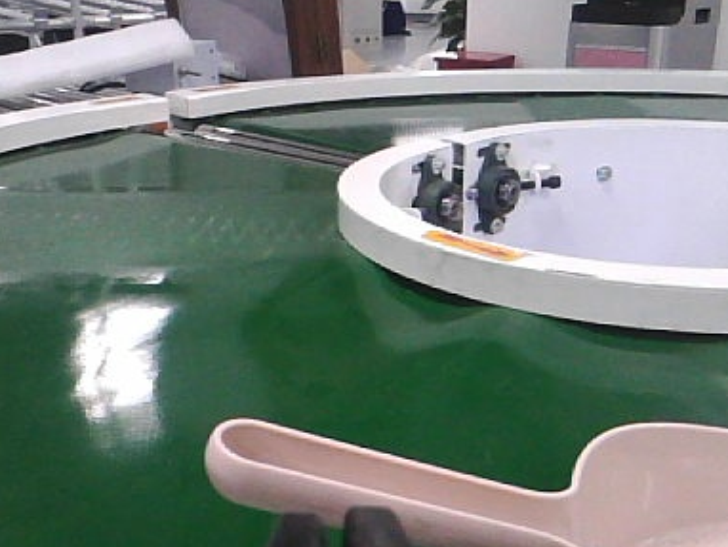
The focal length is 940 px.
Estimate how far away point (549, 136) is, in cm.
111.4
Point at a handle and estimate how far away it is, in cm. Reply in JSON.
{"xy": [269, 465], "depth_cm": 28.9}
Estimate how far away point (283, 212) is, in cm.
90.9
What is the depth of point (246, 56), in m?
2.098
